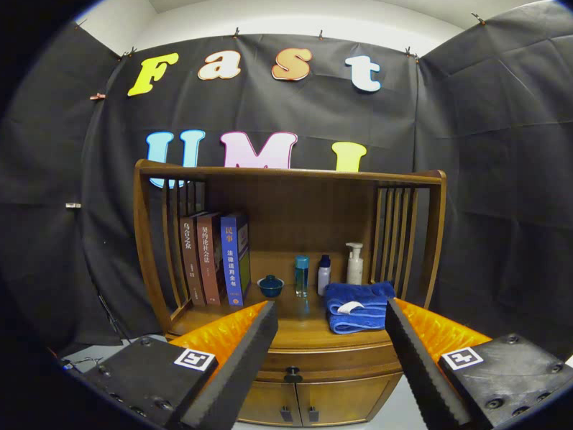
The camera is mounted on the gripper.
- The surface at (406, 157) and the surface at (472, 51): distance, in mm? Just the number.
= 762
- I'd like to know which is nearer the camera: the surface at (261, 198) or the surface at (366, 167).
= surface at (261, 198)
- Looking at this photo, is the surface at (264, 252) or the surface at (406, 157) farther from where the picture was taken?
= surface at (406, 157)
